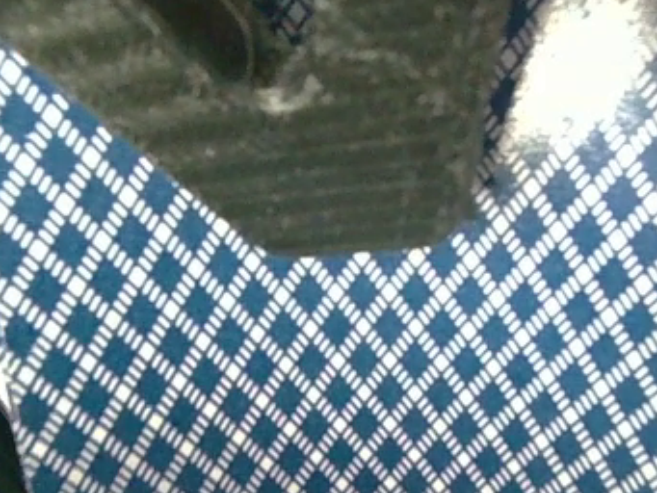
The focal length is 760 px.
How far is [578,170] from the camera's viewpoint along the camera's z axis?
0.054 metres

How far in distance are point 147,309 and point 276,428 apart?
0.014m

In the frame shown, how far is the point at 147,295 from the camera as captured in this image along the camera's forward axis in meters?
0.060

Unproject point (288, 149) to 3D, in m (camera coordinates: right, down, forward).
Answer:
(-0.003, -0.006, 0.048)

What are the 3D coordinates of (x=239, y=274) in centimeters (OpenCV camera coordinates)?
(-0.7, 0.2, 5.9)

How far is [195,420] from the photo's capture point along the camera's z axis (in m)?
0.063

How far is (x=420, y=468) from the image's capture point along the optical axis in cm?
6.2

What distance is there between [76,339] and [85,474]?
1.2cm

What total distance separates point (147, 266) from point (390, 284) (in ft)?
0.061

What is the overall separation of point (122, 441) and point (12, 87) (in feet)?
0.096

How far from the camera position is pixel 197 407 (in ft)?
0.205

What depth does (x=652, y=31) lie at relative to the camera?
5.0 cm

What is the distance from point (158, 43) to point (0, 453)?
201 mm

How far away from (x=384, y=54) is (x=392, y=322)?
2.4 cm

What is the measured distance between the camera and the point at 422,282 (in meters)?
0.058

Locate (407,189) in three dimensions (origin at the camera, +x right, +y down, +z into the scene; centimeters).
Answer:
(0.5, -0.4, 5.0)

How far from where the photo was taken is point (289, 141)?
0.156ft

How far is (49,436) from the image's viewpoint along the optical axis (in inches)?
2.51
